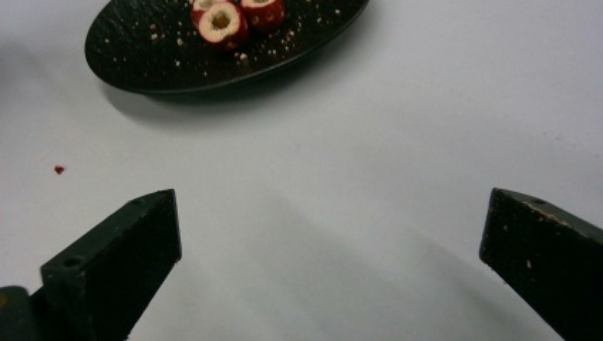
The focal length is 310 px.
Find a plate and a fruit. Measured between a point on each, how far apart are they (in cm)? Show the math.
Plate: pixel (150, 57), depth ≈ 20.9 cm
Fruit: pixel (260, 17), depth ≈ 19.6 cm
Gap across the image ≈ 8.0 cm
Depth gap = 20.9 − 19.6 = 1.3 cm
Total distance = √(gap across the image² + depth gap²) = √(8.0² + 1.3²) = 8.1 cm
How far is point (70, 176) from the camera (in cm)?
17.4
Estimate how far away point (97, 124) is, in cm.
19.8
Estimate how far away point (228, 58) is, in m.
0.194
